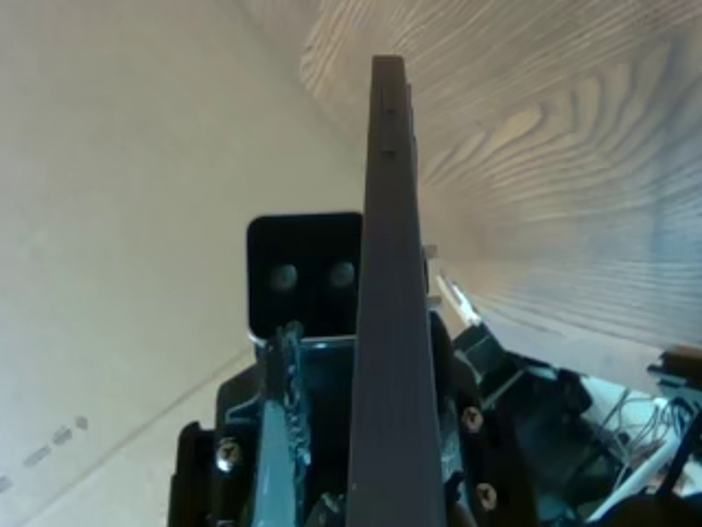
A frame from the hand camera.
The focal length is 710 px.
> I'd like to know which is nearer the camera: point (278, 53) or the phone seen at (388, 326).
The phone seen at (388, 326)
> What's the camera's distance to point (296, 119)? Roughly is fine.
89 centimetres
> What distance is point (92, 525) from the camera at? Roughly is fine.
89 centimetres
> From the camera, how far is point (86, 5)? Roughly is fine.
85 centimetres
